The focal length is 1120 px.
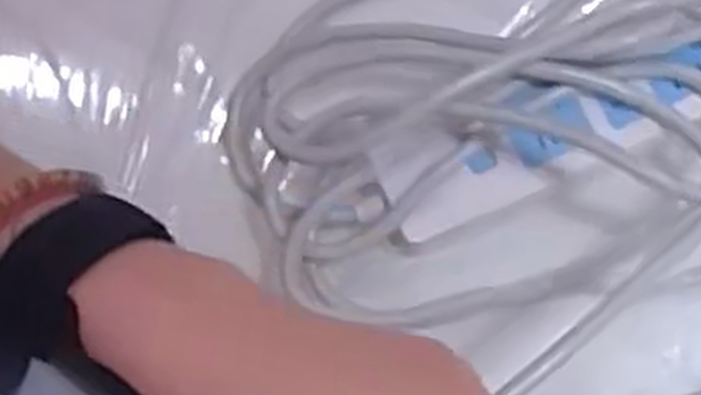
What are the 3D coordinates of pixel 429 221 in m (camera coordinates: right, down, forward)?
(0.034, 0.010, 0.476)

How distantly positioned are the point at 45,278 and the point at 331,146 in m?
0.170

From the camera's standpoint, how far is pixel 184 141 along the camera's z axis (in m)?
0.565

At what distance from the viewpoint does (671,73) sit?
471 mm

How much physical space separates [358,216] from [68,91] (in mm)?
167

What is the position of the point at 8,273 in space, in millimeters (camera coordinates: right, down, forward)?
(-97, 22, 334)

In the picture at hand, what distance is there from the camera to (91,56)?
569 mm

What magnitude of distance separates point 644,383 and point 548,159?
0.346 ft

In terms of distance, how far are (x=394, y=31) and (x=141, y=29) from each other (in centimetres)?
13.6

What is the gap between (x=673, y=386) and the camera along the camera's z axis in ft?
1.530

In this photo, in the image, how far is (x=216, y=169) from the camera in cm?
56.4

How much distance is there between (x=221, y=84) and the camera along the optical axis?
558 millimetres

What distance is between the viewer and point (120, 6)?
22.43 inches

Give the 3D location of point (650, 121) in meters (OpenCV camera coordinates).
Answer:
(0.131, -0.033, 0.477)

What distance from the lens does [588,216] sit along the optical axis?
1.630ft

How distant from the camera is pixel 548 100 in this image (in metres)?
0.479
